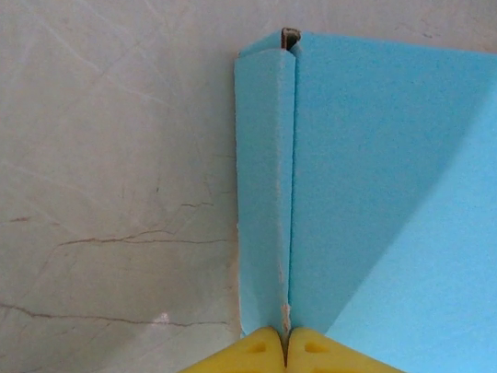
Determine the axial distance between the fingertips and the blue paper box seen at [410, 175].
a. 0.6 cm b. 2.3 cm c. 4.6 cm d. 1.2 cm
b. 2.3 cm
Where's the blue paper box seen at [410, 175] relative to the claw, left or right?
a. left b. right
b. right
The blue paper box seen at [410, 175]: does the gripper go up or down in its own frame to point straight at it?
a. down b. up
b. up
